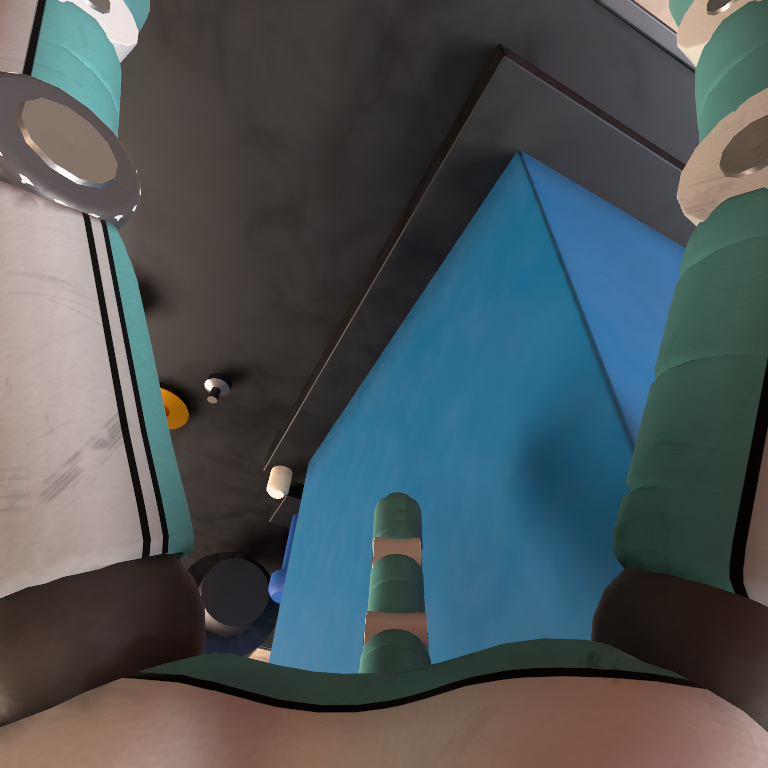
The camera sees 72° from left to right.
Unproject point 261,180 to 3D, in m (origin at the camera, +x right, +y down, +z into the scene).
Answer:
(-0.094, -0.156, 0.405)

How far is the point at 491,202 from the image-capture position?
1.165ft

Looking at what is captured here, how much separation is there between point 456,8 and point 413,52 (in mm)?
35

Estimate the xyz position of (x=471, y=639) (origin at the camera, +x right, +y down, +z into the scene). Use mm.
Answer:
(32, 95, 195)

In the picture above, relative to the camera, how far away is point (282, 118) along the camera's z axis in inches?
14.71

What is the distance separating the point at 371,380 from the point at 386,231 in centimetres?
12.8

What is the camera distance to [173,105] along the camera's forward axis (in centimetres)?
37.2

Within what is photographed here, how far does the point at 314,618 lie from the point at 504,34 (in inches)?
15.94

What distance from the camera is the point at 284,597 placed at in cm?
46.0

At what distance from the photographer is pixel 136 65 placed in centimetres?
35.6

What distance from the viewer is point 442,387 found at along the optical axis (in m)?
0.31

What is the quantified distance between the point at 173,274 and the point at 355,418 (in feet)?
0.67

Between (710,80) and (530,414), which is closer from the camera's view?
(710,80)

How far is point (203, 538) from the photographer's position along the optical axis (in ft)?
2.53

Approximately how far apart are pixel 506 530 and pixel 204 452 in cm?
50.8

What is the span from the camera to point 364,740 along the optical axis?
0.04 meters

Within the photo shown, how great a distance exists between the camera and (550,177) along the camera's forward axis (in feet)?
1.10

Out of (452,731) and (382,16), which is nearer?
(452,731)

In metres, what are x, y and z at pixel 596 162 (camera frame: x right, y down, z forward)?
(0.141, -0.147, 0.349)

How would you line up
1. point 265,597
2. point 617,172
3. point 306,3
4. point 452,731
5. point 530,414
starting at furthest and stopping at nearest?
1. point 265,597
2. point 617,172
3. point 306,3
4. point 530,414
5. point 452,731

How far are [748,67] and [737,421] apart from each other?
46 mm

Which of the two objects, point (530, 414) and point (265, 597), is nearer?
point (530, 414)

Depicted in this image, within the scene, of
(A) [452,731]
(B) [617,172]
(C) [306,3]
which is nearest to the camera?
(A) [452,731]
